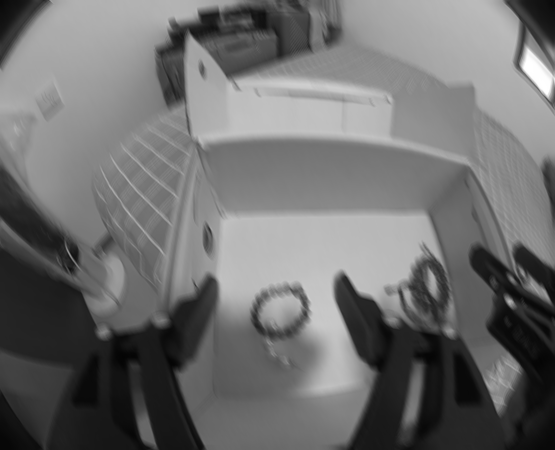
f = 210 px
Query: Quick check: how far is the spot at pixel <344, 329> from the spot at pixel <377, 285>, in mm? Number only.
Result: 68
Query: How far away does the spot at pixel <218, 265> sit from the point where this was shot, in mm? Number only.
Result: 241
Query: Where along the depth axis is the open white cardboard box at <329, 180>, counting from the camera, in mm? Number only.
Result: 225
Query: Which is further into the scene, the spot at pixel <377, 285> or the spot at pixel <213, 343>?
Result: spot at pixel <377, 285>
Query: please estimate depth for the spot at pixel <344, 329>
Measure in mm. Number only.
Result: 206
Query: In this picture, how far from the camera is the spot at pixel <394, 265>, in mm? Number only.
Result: 242
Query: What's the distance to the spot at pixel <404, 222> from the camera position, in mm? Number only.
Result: 276
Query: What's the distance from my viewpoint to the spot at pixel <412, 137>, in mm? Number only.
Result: 315
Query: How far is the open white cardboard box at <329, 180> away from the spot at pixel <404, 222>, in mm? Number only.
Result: 148
